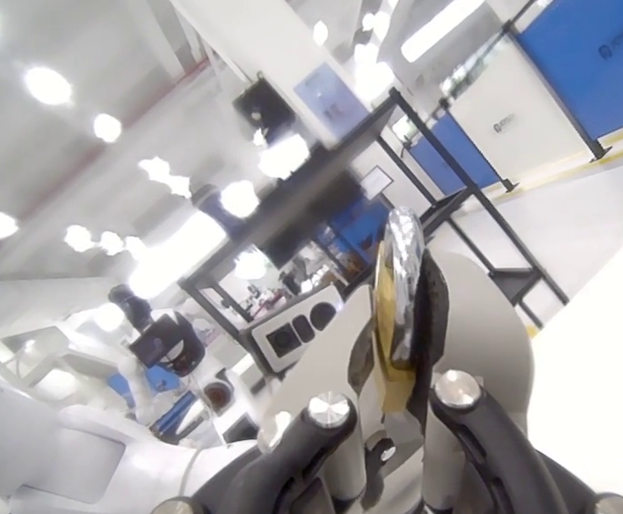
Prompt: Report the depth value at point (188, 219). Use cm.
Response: about 644.1 centimeters

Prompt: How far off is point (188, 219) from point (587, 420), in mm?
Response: about 6381 millimeters

